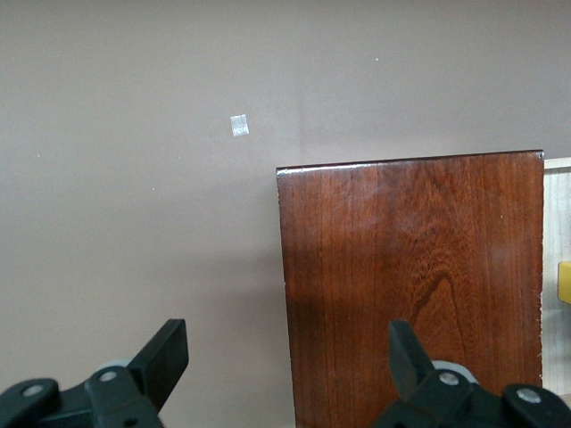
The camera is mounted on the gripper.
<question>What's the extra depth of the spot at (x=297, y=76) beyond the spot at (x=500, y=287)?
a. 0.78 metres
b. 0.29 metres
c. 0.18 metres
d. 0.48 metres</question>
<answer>c.</answer>
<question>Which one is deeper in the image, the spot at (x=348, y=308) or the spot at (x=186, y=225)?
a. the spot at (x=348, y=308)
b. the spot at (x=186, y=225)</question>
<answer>b.</answer>
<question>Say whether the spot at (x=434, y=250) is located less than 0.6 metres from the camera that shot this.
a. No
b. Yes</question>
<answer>b.</answer>
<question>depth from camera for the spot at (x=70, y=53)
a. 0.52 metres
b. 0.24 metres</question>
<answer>a.</answer>
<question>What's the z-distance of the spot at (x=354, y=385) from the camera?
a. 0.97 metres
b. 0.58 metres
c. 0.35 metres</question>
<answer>c.</answer>
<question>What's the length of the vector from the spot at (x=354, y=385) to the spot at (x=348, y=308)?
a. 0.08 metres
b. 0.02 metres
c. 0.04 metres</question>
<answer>a.</answer>
